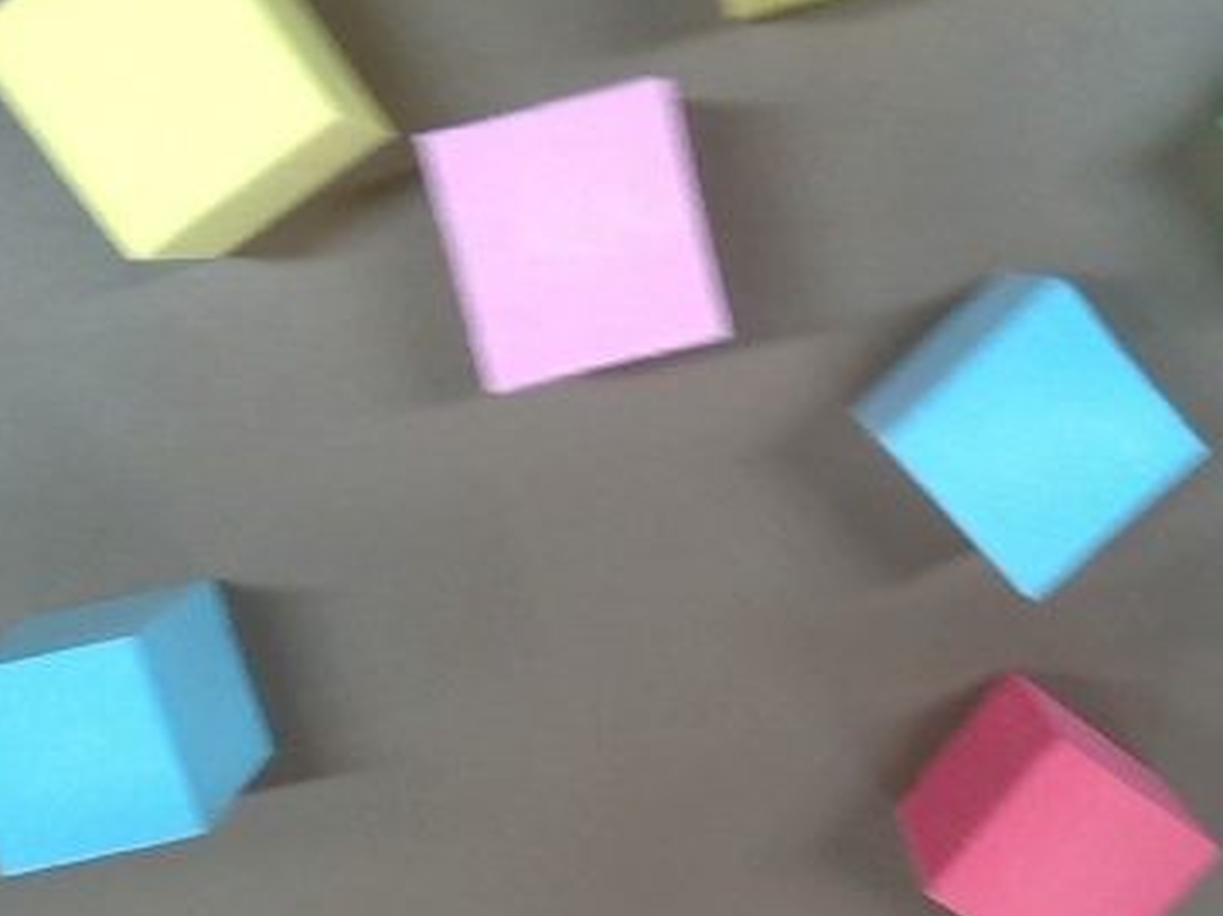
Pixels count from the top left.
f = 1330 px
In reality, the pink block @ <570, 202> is 6.3 centimeters wide.
